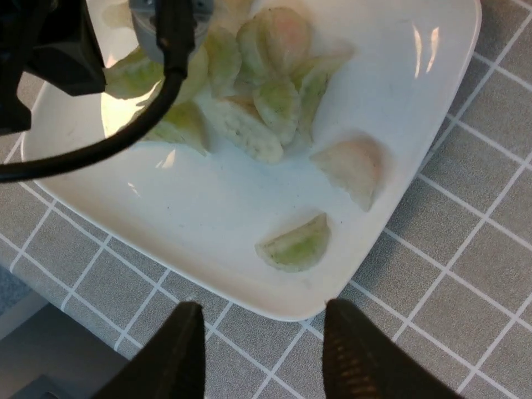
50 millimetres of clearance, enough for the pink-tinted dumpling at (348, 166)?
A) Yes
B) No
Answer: A)
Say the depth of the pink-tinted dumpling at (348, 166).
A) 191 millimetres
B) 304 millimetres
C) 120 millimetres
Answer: B)
